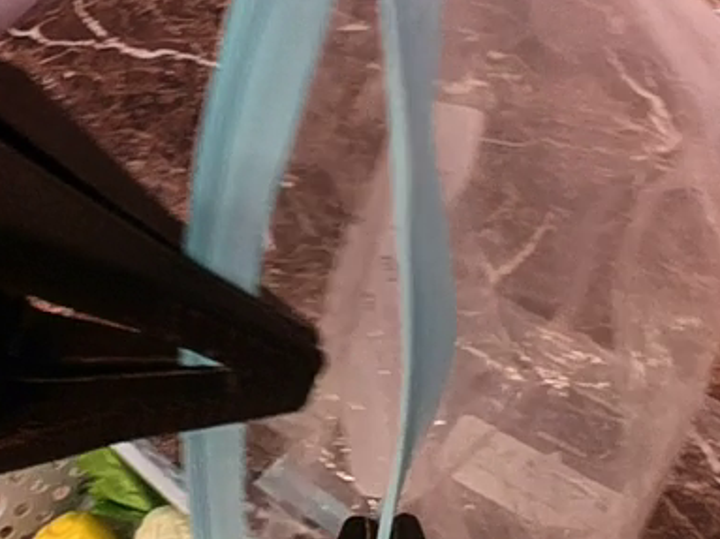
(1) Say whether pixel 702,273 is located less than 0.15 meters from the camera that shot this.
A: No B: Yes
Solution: A
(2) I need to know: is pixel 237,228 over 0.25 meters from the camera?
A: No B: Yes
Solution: A
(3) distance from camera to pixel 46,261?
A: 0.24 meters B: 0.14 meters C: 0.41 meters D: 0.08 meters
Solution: D
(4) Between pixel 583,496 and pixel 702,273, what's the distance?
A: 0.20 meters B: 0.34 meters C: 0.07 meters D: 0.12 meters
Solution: D
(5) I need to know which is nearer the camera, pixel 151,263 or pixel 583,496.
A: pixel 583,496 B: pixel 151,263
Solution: B
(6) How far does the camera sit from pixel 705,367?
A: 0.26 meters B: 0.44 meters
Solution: A
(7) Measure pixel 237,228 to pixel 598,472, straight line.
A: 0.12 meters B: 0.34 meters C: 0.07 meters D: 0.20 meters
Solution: D
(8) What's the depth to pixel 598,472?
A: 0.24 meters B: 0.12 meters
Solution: A
